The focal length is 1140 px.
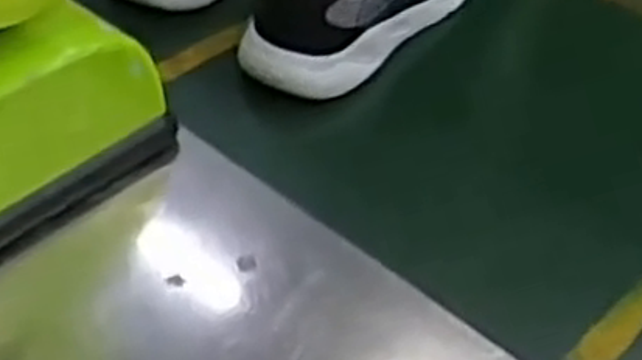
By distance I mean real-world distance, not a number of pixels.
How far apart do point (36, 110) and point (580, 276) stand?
44.2 cm

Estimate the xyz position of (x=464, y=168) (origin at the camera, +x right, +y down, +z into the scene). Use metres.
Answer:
(0.112, -0.009, 0.890)

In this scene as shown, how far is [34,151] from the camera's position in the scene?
596mm

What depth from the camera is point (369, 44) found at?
2.522ft

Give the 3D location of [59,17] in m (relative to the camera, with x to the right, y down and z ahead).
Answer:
(-0.138, -0.086, 0.608)

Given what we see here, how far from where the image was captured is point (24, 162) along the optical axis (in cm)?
59.2

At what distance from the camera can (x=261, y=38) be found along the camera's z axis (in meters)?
0.75

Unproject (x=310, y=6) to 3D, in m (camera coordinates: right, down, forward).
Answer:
(-0.007, -0.111, 0.724)

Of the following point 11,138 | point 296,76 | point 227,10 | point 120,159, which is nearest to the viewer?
point 11,138

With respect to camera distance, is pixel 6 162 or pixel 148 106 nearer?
pixel 6 162

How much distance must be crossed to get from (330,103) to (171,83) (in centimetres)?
11.1

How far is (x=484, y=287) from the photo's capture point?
905 millimetres

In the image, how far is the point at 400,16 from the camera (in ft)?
2.62

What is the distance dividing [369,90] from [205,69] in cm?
11.4

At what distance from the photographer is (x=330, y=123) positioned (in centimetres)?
78.5

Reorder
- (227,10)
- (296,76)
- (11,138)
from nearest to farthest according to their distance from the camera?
(11,138), (296,76), (227,10)

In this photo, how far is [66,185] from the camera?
0.63 m

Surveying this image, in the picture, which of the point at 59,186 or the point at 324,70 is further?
the point at 324,70

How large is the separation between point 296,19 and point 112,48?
14.8cm

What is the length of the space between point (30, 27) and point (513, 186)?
411 millimetres

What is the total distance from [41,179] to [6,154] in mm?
28

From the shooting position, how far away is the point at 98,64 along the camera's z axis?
2.032 feet

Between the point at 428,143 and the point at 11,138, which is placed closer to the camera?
the point at 11,138
